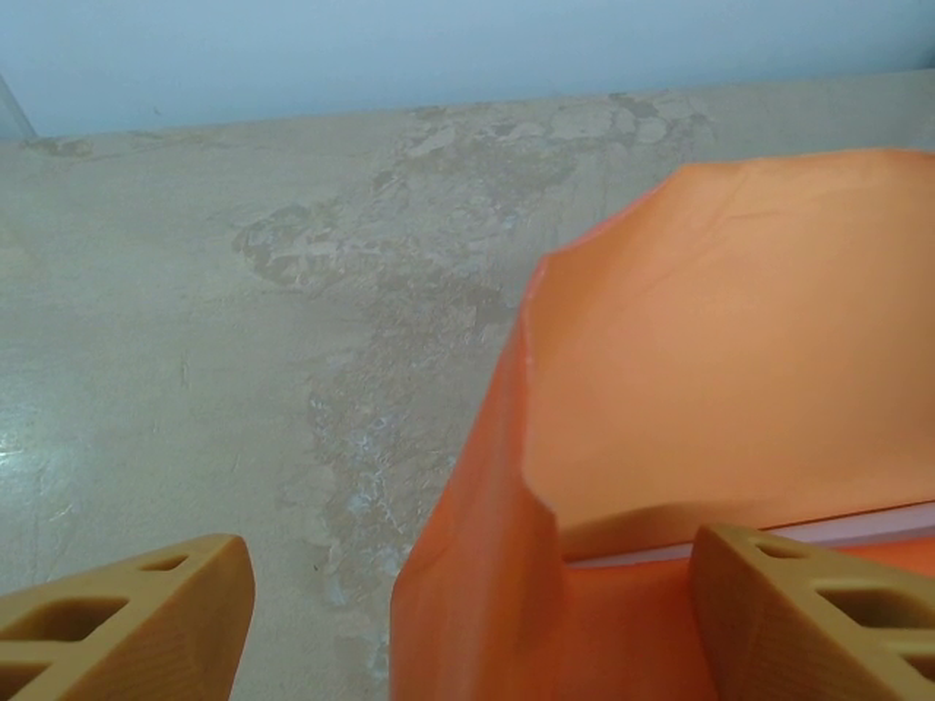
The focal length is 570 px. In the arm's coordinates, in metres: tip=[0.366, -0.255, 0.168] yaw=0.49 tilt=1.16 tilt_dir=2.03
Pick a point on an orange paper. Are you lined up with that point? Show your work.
Orange paper: at (719, 358)
Going straight down, the gripper lands: below the image
Gap right in the image ≈ 0.040 m
Gap up in the image ≈ 0.023 m
Image right, in the arm's axes = (cos(yaw), sin(yaw)) = (cos(0.49), sin(0.49)) = (0.882, 0.471)
Image up, in the arm's axes = (-sin(yaw), cos(yaw)) = (-0.471, 0.882)
Move = gap right × image right + gap up × image up = 0.040 × (0.882, 0.471) + 0.023 × (-0.471, 0.882) = (0.024, 0.039) m
Goal = tip + move = (0.366, -0.255) + (0.024, 0.039) = (0.390, -0.216) m
Distance to move = √(0.024² + 0.039²) = 0.046 m
Lined up (within 0.02 m)? 0.046 ≥ 0.02, so no
